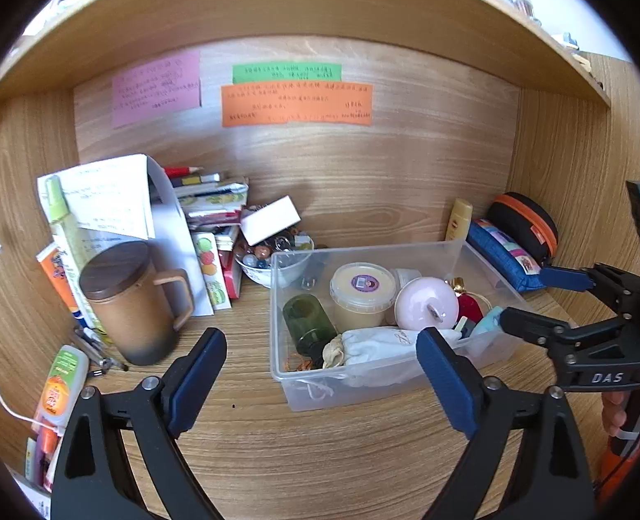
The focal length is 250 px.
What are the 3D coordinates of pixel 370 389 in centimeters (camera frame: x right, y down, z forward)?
(4.2, 11.0, 19.2)

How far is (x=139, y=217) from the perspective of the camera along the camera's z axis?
164 millimetres

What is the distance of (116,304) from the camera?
0.563ft

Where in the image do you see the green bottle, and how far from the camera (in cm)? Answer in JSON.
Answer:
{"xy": [308, 320], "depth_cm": 23.3}

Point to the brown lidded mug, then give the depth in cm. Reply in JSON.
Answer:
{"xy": [132, 300], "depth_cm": 18.4}

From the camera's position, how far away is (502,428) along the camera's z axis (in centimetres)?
4.4

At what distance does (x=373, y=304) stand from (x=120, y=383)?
0.29m

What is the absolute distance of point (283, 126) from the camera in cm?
30.9

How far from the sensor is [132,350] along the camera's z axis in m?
0.20

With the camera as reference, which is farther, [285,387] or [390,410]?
[390,410]

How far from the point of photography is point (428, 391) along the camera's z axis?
211 millimetres

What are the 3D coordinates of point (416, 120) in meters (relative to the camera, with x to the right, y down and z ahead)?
(0.149, -0.216, 0.329)

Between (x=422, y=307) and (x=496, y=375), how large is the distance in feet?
0.46

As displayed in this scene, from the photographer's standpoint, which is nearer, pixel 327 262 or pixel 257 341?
pixel 257 341

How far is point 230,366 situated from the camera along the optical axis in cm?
23.8

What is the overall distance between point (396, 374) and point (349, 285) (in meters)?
0.10

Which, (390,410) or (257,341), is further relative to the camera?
(257,341)

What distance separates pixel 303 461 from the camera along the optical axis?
0.518 ft

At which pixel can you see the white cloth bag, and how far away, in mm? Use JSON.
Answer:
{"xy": [380, 345], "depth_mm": 179}

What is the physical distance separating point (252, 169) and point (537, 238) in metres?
0.46

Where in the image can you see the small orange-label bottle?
(60, 386)
